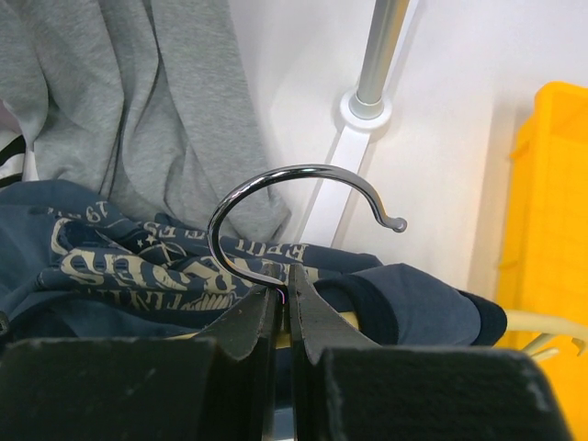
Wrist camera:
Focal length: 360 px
> From the camera, how far is the spot at pixel (98, 44), in centimetres?
The z-distance from the camera to the spot at pixel (98, 44) is 29.2 cm.
> Of the spot at pixel (96, 227) and the spot at pixel (427, 66), which has the smaller depth?
Between the spot at pixel (96, 227) and the spot at pixel (427, 66), the one more in the foreground is the spot at pixel (96, 227).
> Need depth of the spot at pixel (163, 241) from the camera. Give it in centimetres.
The spot at pixel (163, 241) has a depth from the camera of 30.1 cm.
